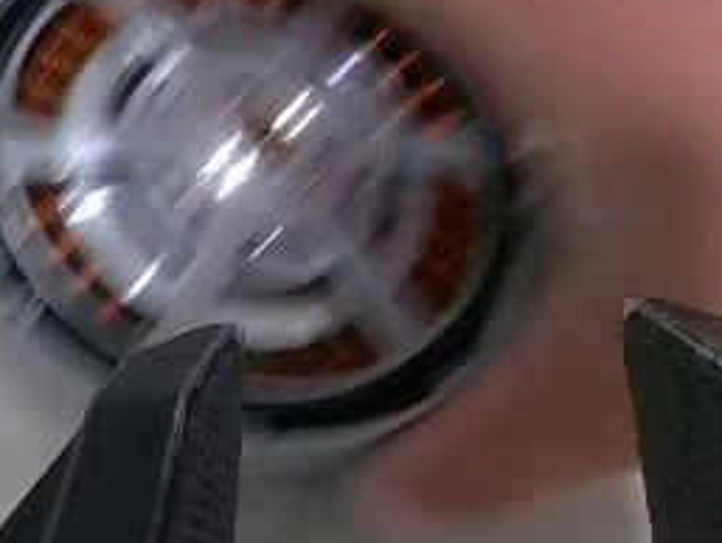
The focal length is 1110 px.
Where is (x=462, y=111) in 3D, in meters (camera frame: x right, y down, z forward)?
(0.014, -0.022, 0.150)

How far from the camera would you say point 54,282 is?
0.475ft

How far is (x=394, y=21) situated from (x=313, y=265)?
3.6 centimetres

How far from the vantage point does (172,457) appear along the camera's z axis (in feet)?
0.244

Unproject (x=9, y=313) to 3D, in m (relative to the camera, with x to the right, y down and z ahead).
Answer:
(-0.047, 0.006, 0.146)

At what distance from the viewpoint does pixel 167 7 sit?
0.154m

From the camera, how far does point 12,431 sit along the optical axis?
0.141 meters

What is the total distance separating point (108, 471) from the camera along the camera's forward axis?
7.3cm

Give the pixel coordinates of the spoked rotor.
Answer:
[228, 150]

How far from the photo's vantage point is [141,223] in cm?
14.9

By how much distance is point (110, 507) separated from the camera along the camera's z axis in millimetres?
71

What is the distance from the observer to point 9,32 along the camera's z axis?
150 millimetres

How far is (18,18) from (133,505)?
0.099m

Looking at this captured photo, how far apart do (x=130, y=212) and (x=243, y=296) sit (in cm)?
1.9
